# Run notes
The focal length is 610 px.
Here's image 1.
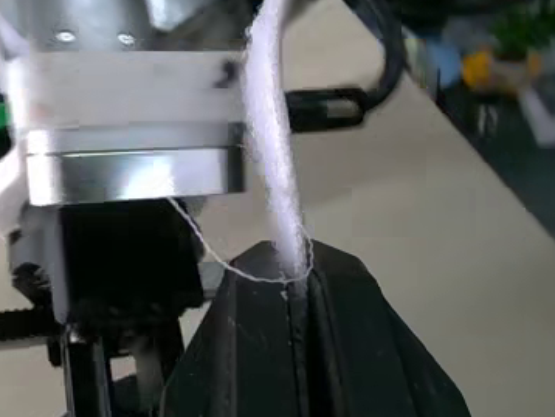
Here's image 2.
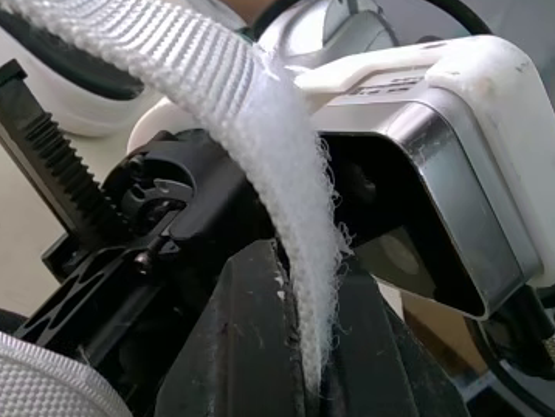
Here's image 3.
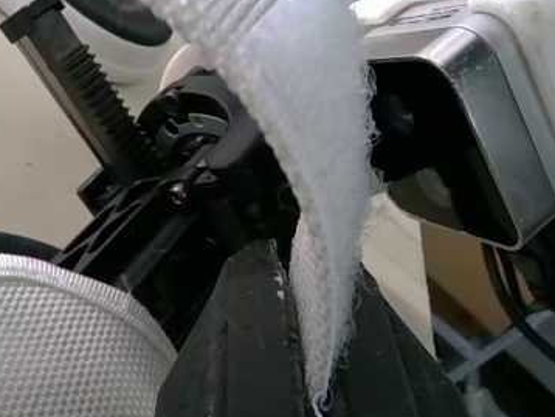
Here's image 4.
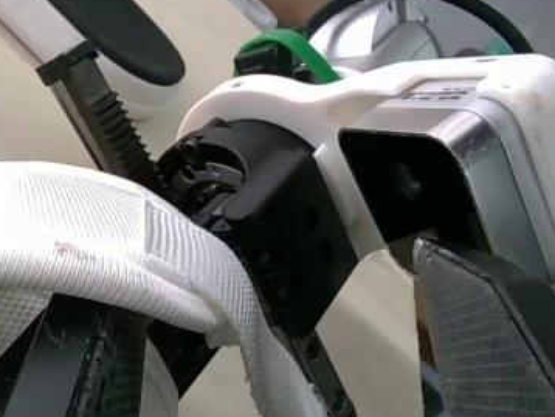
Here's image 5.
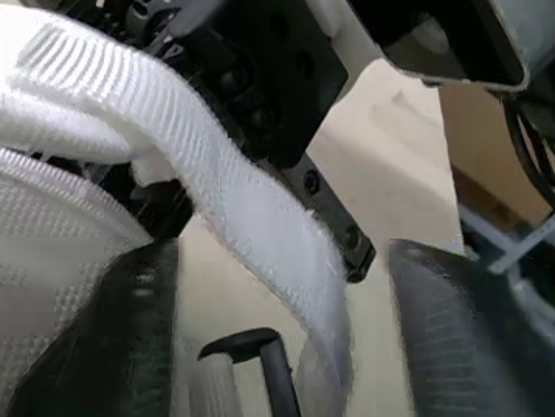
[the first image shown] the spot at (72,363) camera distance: 15.1 cm
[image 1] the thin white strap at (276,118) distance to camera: 8.0 cm
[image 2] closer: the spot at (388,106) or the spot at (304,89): the spot at (388,106)
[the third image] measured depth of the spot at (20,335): 9.4 cm
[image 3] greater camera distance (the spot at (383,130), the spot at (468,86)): the spot at (383,130)
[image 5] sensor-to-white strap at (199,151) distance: 8.2 cm
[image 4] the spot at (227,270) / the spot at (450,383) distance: 4.3 cm
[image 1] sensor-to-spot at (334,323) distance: 7.0 cm
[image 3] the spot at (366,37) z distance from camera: 12.1 cm
